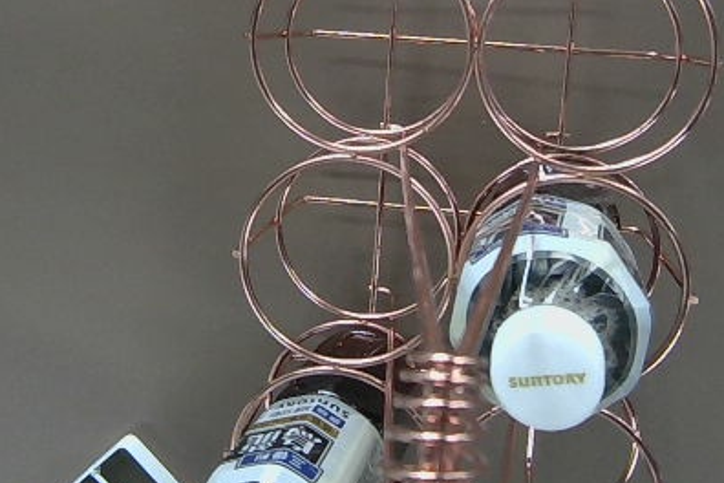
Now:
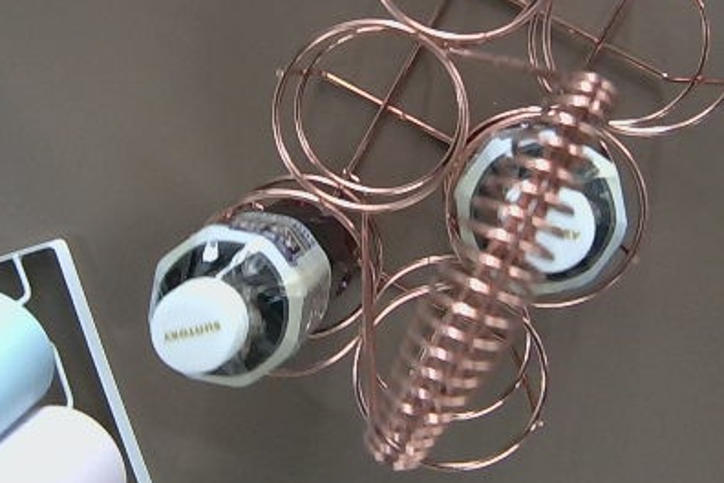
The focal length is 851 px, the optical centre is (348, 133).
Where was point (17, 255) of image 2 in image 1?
[93, 468]
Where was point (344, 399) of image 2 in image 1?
out of view
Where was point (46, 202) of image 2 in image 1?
[97, 401]
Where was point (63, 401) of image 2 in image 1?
out of view
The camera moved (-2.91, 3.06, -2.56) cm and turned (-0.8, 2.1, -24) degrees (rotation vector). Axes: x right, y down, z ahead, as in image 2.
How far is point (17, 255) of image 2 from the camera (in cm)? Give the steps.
Same point in image 1: (93, 468)
Lens distortion: small
With the camera's turn undone = (93, 468) rotated by (0.8, -2.1, 24) degrees = (-53, 319)
Parallax in x = -53 - 17 = -70 px
Pixels from centre = -53 - 348 = -401 px
Depth = (focal length * move right - pixels from centre * move ahead) / parallax = (851 * (-2.91) - (-401) * (-2.56)) / (-70) = (-2476.41 - 1026.56) / (-70) = -3502.97 / (-70) = 50.0 cm
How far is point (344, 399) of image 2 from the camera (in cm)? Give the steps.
Same point in image 1: out of view, so can't triangulate
Estimated depth: about 50.1 cm
